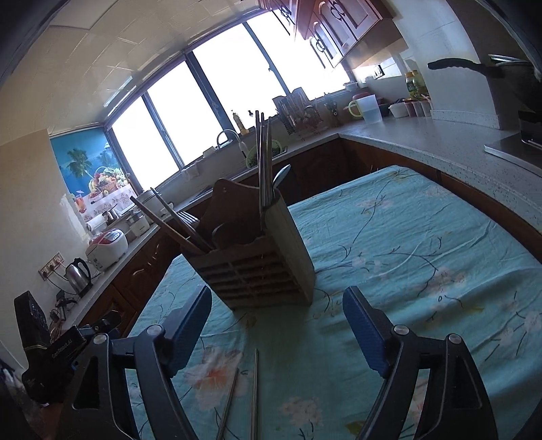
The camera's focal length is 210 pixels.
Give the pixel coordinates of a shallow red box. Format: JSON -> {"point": null}
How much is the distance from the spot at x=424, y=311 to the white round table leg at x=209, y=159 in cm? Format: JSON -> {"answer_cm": null}
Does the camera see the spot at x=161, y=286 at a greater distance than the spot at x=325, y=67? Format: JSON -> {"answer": false}
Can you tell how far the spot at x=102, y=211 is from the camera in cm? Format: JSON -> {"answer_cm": 141}
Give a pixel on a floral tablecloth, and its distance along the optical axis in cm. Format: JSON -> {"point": [406, 244], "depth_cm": 24}
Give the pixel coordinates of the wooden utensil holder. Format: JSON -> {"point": [257, 267]}
